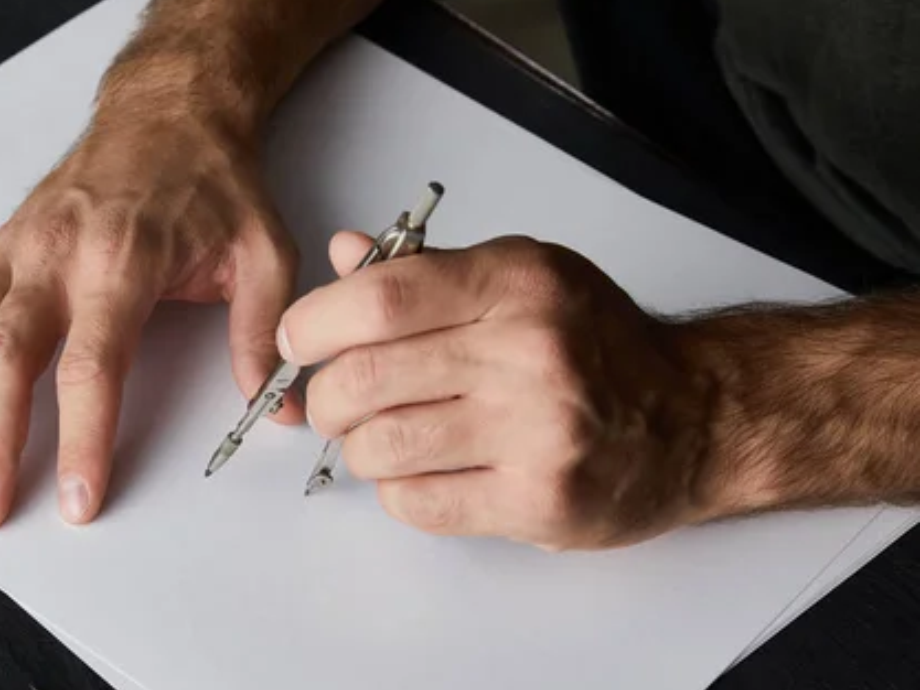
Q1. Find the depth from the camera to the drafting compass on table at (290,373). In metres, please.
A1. 0.882

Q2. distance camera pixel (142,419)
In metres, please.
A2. 0.933

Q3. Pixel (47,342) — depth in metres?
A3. 0.942

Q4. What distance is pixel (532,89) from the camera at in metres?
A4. 1.070

